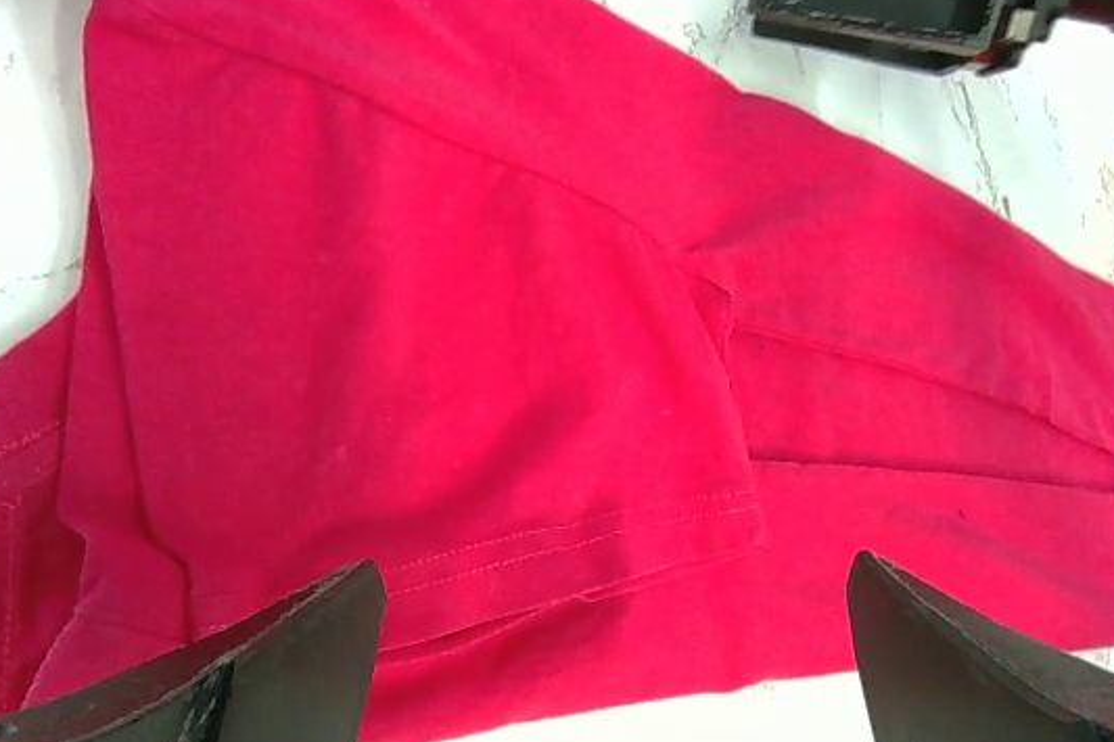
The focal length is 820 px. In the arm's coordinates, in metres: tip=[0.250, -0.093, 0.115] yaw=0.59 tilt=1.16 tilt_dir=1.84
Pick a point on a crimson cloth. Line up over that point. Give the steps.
Crimson cloth: pixel (527, 316)
Spot straight below the gripper: (430, 592)
Error right in the image ≈ 0.028 m
Error up in the image ≈ 0.083 m
Image right, in the arm's axes = (cos(yaw), sin(yaw)) = (cos(0.59), sin(0.59)) = (0.831, 0.556)
Image up, in the arm's axes = (-sin(yaw), cos(yaw)) = (-0.556, 0.831)
Move = error right * image right + error up * image up = 0.028 * (0.831, 0.556) + 0.083 * (-0.556, 0.831) = (-0.023, 0.085) m
New position = tip + move = (0.250, -0.093) + (-0.023, 0.085) = (0.227, -0.008) m
Distance to move = sqrt((-0.023)^2 + 0.085^2) = 0.088 m
Already lined up (within 0.02 m)? 0.088 >= 0.02, so no
